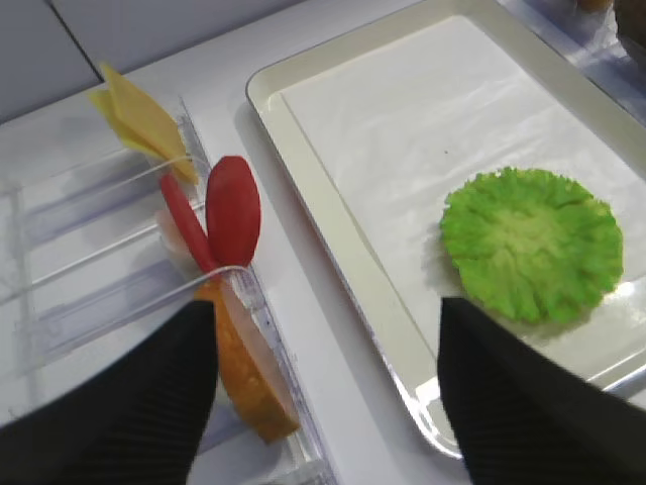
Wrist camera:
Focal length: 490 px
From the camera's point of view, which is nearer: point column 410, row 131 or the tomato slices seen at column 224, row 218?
the tomato slices seen at column 224, row 218

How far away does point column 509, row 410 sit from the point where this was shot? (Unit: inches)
3.2 inches

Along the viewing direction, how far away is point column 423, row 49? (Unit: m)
0.483 meters

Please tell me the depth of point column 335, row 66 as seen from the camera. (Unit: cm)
48.8 centimeters

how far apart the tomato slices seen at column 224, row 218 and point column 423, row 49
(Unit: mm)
270 millimeters

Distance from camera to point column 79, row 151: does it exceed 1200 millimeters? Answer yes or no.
no

